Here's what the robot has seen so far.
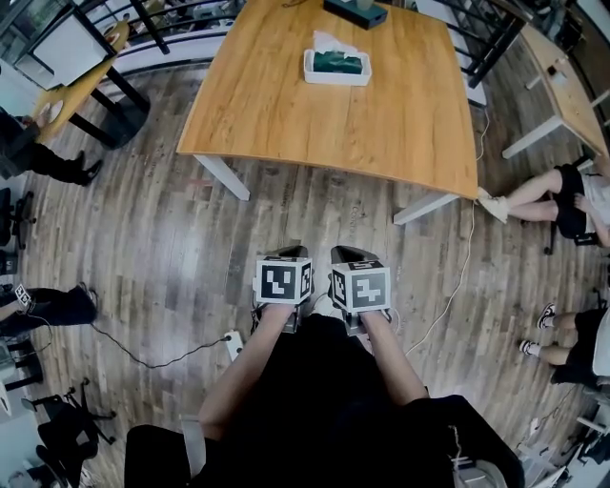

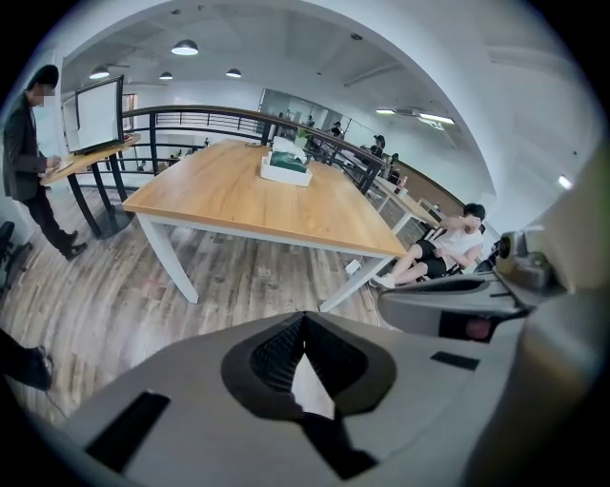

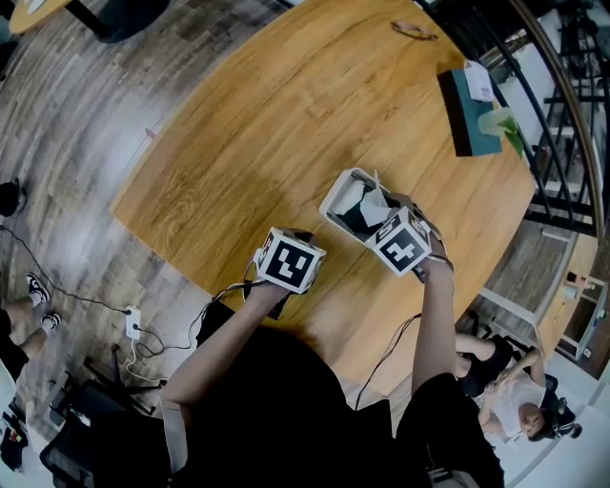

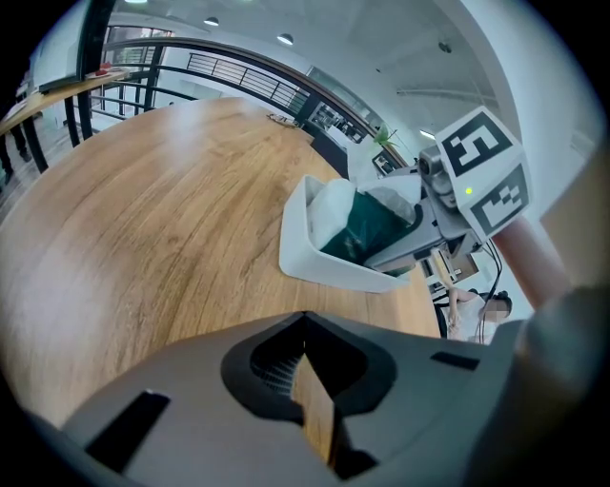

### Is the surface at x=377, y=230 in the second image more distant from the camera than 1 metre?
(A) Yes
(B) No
B

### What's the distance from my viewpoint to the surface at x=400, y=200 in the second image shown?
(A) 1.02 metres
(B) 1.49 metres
B

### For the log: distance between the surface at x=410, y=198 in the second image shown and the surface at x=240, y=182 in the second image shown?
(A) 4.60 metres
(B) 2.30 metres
B

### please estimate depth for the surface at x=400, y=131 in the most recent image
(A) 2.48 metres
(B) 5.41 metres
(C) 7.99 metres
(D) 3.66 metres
D

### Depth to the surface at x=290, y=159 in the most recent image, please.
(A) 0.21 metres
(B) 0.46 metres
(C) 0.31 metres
C

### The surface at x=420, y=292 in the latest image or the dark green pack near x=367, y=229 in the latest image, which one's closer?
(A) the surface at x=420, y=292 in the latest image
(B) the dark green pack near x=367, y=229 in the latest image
B

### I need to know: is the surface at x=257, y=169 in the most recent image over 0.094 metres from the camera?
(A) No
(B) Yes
B

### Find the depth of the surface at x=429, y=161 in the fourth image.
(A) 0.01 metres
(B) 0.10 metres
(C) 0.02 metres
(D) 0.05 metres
B

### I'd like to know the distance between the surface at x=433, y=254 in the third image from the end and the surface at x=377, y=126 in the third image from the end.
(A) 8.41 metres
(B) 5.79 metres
B

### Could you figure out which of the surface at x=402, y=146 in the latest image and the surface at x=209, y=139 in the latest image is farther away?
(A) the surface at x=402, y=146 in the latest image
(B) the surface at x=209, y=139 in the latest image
A

